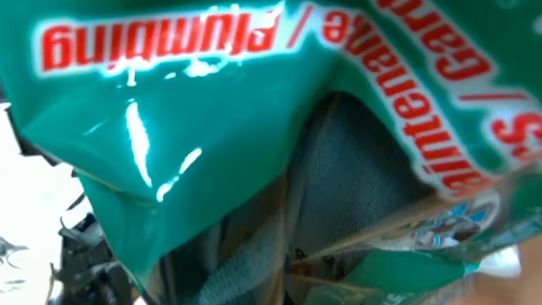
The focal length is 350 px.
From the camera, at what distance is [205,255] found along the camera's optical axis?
6.9cm

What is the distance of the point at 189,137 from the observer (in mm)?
67

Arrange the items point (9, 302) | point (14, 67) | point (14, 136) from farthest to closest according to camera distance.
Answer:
point (9, 302), point (14, 136), point (14, 67)

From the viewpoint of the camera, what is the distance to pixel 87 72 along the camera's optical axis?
0.068 m

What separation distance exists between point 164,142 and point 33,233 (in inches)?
18.16

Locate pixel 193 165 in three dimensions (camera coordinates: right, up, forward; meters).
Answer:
(-0.015, -0.002, 0.066)

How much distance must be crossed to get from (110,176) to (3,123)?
15.30 inches

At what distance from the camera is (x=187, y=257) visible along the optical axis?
0.067m

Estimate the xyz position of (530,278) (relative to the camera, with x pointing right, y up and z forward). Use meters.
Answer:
(0.585, -0.287, 0.827)

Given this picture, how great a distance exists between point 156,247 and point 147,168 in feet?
0.051

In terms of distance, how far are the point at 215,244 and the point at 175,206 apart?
0.040 feet

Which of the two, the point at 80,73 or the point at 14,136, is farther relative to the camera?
the point at 14,136

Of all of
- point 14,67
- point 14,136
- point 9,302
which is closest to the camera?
point 14,67

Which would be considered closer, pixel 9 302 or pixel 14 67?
pixel 14 67

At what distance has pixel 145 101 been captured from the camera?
0.068 metres

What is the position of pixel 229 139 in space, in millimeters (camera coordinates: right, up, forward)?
(-8, 3, 69)

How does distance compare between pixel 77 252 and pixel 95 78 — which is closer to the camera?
pixel 95 78

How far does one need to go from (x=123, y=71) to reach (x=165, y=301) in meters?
0.047

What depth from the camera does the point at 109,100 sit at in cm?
6.7

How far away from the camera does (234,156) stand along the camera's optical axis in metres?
0.070

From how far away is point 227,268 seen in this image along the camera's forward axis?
0.071 m

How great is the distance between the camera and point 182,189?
0.065 meters
